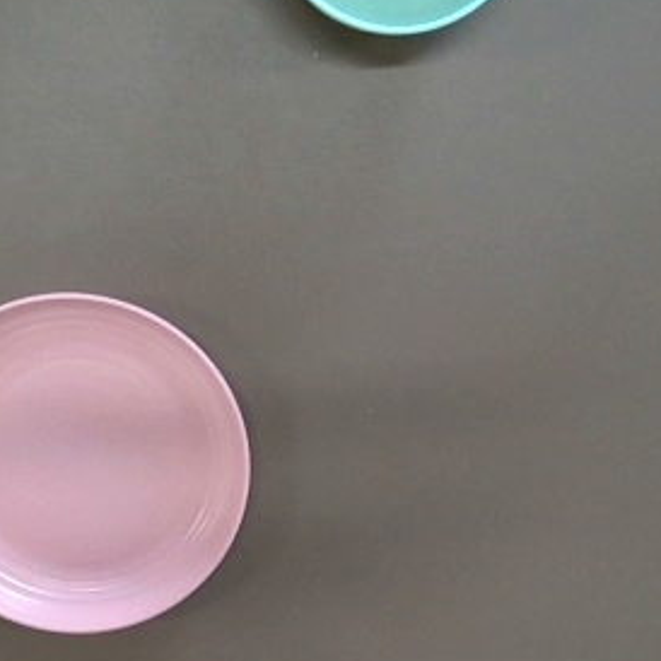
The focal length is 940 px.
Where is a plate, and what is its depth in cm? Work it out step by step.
Pixel: (71, 437)
Edge pixels: (73, 295), (73, 633)
Size in the image = 633 − 295 = 338 px
Physical size ≈ 19.7 cm
Depth = focal length × physical size ÷ size in the image = 940 × 19.7 ÷ 338 = 54.8 cm
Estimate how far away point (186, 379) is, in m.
0.528
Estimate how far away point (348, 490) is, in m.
0.560
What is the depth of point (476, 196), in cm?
52.1
